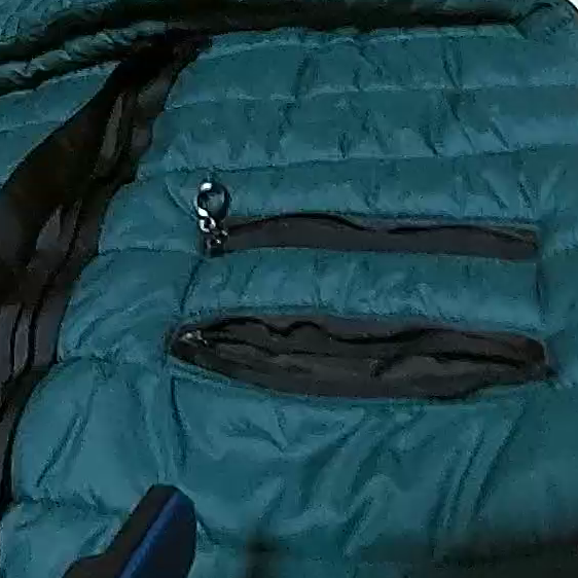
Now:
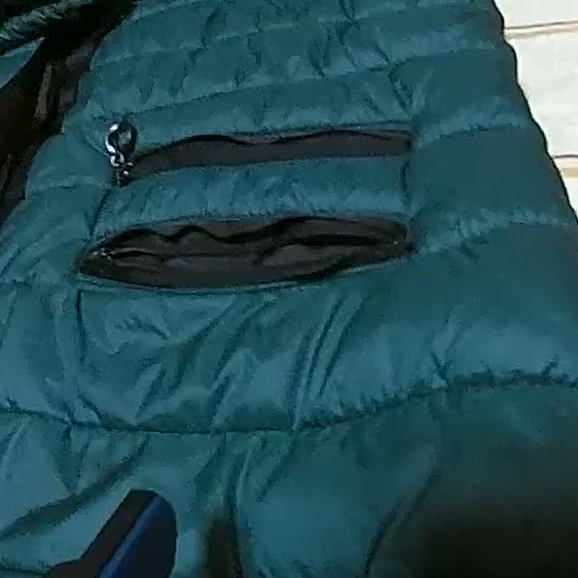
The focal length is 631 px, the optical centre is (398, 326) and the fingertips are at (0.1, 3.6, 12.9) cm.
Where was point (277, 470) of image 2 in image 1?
out of view
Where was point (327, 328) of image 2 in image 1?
[472, 460]
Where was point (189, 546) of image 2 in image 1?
out of view
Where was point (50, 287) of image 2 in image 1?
[138, 369]
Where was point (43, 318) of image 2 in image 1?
[132, 405]
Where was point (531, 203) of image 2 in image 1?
out of view
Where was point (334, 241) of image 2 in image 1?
[470, 357]
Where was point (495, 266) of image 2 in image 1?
out of view
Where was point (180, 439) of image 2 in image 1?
[305, 565]
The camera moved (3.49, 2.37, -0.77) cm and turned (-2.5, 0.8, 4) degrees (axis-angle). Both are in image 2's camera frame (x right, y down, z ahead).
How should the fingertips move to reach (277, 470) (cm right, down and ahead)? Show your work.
In image 1: out of view, so can't triangulate
Depth ≈ 13.8 cm
Right of the camera = (x − centre x) × depth ÷ focal length = (277 − 398) × 13.8 ÷ 631 = -2.6 cm
Down from the camera = (y − centre y) × depth ÷ focal length = (470 − 326) × 13.8 ÷ 631 = 3.1 cm
Offset = (right, down, depth) − fingertips = (-2.6, 3.1, 13.8) − (0.1, 3.6, 12.9) = (-2.7, -0.5, 0.9) cm
Between the fingers? maybe
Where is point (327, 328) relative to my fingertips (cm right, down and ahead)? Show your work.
In image 1: (472, 460)
Lens distortion: small
With the camera's turn undone = (472, 460) rotated by (2.5, -0.8, -4) degrees = (471, 426)
Disparity in x = 471 − 327 = 144 px
Pixels from centre = 471 − 398 = 73 px
Depth = (focal length × move right − pixels from centre × move ahead) ÷ disparity = (631 × 3.49 − 73 × (-0.77)) ÷ 144 = (2202.19 − (-56.21)) ÷ 144 = 2258.4 ÷ 144 = 15.7 cm
Right of the camera = (x − centre x) × depth ÷ focal length = (327 − 398) × 15.7 ÷ 631 = -1.8 cm
Down from the camera = (y − centre y) × depth ÷ focal length = (328 − 326) × 15.7 ÷ 631 = 0.0 cm
Offset = (right, down, depth) − fingertips = (-1.8, 0.0, 15.7) − (0.1, 3.6, 12.9) = (-1.9, -3.6, 2.8) cm
Between the fingers? no
